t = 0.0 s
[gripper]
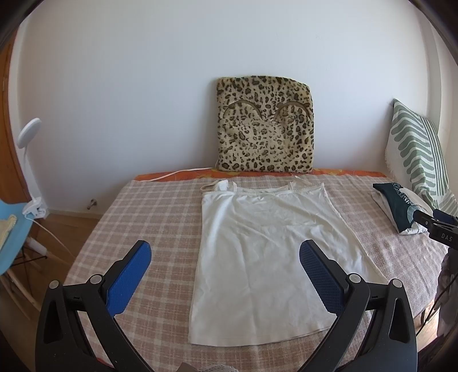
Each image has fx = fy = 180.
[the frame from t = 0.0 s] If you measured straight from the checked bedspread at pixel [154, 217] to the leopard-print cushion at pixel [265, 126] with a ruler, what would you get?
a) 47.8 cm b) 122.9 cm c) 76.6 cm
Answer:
a
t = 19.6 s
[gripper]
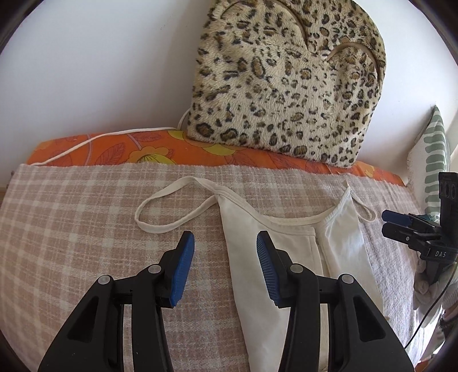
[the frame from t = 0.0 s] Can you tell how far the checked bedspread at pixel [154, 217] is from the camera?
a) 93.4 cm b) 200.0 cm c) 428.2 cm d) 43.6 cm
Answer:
d
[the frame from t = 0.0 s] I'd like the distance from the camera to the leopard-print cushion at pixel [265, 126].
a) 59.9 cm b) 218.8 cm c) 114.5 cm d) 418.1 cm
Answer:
a
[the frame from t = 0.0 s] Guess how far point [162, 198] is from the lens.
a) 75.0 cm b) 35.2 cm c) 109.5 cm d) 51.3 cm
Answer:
d
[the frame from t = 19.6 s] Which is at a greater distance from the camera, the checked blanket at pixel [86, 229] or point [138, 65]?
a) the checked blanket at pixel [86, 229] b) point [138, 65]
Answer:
b
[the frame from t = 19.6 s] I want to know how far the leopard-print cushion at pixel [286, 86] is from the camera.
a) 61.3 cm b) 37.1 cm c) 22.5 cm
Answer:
c
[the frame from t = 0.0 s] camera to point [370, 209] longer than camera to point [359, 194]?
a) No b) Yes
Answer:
a
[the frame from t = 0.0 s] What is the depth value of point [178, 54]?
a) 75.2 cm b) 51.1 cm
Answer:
b
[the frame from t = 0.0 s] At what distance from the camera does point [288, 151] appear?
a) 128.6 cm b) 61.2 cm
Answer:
b
